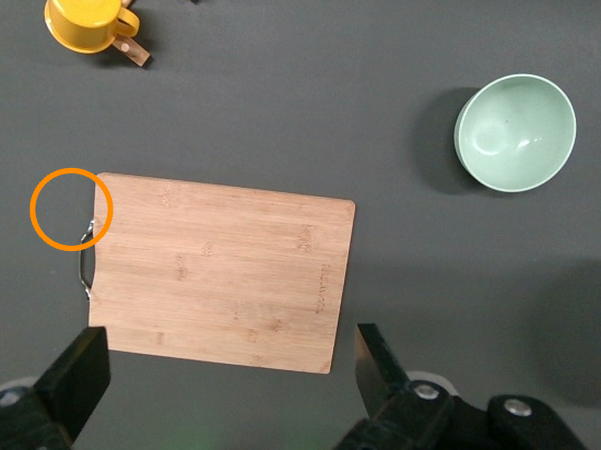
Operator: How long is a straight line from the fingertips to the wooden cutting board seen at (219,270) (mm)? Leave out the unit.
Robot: 391
